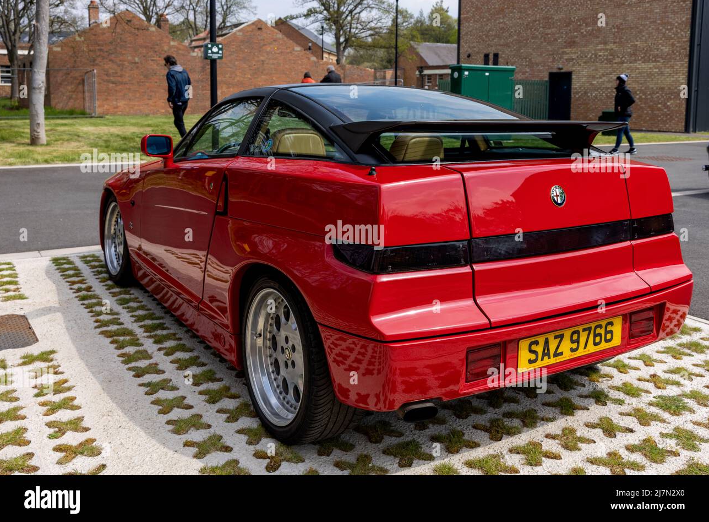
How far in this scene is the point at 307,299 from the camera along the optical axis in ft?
8.80

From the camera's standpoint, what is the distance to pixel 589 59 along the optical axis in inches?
1330

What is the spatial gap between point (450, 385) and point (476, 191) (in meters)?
0.75

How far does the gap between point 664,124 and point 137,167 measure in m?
30.5

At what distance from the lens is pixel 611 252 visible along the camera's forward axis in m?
3.00

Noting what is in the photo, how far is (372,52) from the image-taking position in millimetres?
61070

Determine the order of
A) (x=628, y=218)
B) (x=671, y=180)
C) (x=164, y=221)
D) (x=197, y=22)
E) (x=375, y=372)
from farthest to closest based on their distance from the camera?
(x=197, y=22) > (x=671, y=180) > (x=164, y=221) > (x=628, y=218) > (x=375, y=372)

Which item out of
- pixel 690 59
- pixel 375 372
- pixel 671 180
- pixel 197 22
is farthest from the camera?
pixel 197 22

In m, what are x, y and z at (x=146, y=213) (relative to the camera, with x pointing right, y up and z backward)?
(-1.44, 0.33, -4.71)

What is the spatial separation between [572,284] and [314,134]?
1364 millimetres

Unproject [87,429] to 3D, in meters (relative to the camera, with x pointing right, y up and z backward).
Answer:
(-1.28, -0.81, -3.25)

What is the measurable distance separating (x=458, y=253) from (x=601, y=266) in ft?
2.58

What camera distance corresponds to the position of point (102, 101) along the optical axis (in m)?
37.2

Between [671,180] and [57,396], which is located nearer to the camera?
[57,396]

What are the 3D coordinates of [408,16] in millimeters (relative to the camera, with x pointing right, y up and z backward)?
(4995, 22488, -62603)

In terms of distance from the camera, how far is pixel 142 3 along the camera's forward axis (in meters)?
50.4

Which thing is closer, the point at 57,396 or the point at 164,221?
the point at 57,396

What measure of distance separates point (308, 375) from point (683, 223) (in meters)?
7.41

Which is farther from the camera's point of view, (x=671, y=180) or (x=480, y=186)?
(x=671, y=180)

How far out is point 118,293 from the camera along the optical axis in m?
5.63

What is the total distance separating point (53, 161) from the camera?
1583 cm

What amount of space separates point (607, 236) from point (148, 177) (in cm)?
311

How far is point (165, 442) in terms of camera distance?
10.3ft
